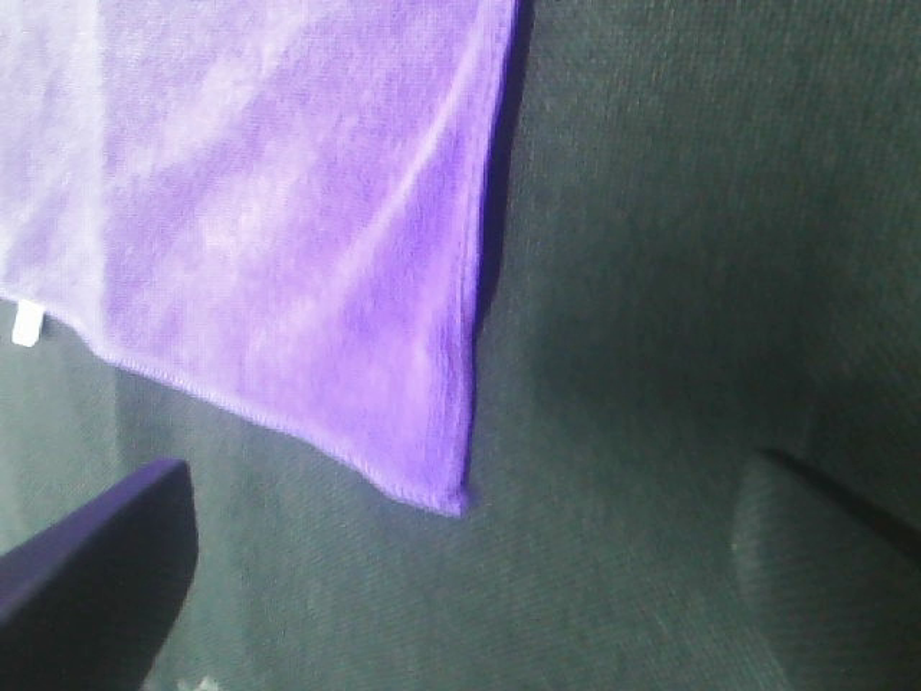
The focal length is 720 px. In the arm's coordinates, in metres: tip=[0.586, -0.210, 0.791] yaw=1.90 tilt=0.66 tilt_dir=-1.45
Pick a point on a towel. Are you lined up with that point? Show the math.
Towel: at (261, 216)
Where the gripper would land if lowered vertically: (603, 413)
Gap right in the picture ≈ -0.120 m
Gap up in the picture ≈ 0.037 m
Picture right, in the arm's axes = (cos(yaw), sin(yaw)) = (cos(1.90), sin(1.90)) = (-0.323, 0.946)
Picture up, in the arm's axes = (-sin(yaw), cos(yaw)) = (-0.946, -0.323)
Move = gap right × picture right + gap up × picture up = -0.120 × (-0.323, 0.946) + 0.037 × (-0.946, -0.323) = (0.004, -0.125) m
Goal = tip + move = (0.586, -0.210) + (0.004, -0.125) = (0.590, -0.335) m
Length of the move = √(0.004² + (-0.125)²) = 0.125 m
Lined up (within 0.02 m)? 0.125 ≥ 0.02, so no
